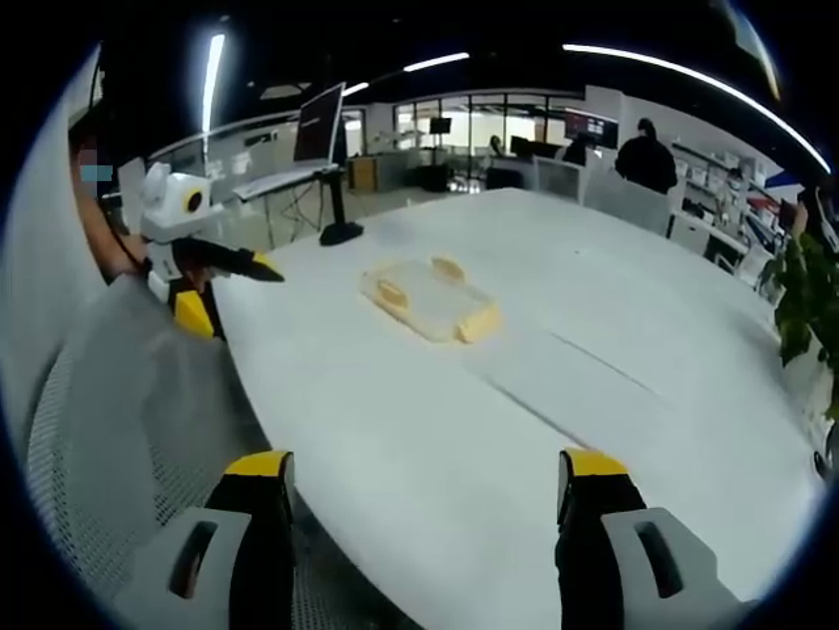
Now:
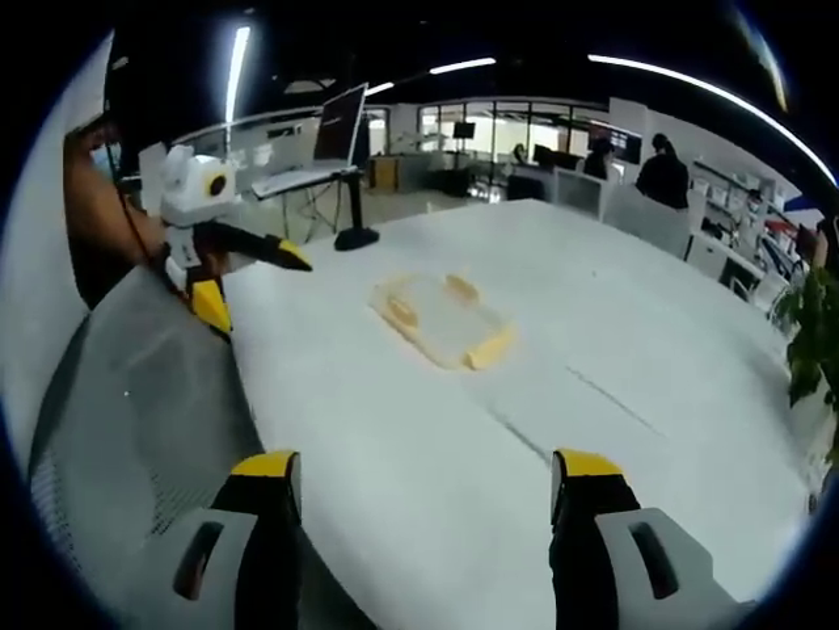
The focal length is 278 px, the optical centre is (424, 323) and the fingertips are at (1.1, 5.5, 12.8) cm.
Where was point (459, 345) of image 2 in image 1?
[449, 321]
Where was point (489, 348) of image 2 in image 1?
[478, 322]
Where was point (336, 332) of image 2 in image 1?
[327, 319]
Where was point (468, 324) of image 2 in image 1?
[456, 301]
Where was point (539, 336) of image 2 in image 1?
[527, 310]
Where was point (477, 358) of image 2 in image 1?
[468, 332]
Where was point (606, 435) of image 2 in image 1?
[604, 398]
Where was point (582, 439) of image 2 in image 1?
[581, 402]
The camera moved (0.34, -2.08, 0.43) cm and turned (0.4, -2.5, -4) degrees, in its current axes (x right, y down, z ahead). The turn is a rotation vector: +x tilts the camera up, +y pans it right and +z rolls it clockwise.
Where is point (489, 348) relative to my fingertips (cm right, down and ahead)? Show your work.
Same point in image 1: (478, 322)
Lens distortion: small
With the camera's turn undone = (478, 322) rotated by (-0.4, 2.5, 4) degrees = (491, 328)
Shift in y = 328 - 348 = -20 px
Pixels from centre = 328 - 323 = 5 px
Depth = (focal length * move down - pixels from centre * move ahead) / shift = (278 * (-2.08) - 5 * 0.43) / (-20) = (-578.24 - 2.15) / (-20) = -580.39 / (-20) = 29.0 cm
Right of the camera ≈ 6.9 cm
Down from the camera ≈ 2.7 cm
Offset = (right, down, depth) - fingertips = (6.9, 2.7, 29.0) - (1.1, 5.5, 12.8) = (5.8, -2.8, 16.2) cm
Is that point where the fingertips would close? no
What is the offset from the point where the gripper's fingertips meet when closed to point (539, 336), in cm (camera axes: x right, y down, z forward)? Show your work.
Same point in image 1: (527, 310)
Lens distortion: too large to triangulate
Estimated depth ≈ 31.8 cm
Right of the camera ≈ 14.0 cm
Down from the camera ≈ 1.6 cm
Offset = (right, down, depth) - fingertips = (14.0, 1.6, 31.8) - (1.1, 5.5, 12.8) = (12.9, -3.9, 19.0) cm
Is that point where the fingertips would close? no
